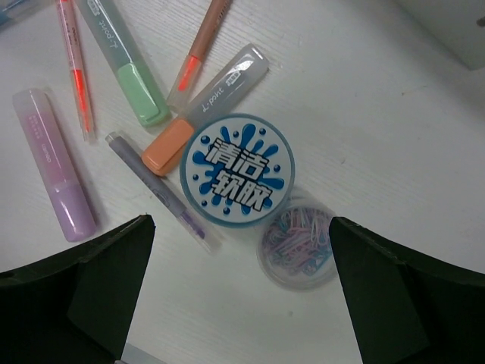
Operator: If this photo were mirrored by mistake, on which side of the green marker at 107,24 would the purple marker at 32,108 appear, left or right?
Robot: right
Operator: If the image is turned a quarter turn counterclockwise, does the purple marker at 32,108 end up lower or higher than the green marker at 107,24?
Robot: lower
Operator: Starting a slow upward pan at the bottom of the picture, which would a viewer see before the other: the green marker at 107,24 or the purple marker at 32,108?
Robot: the purple marker
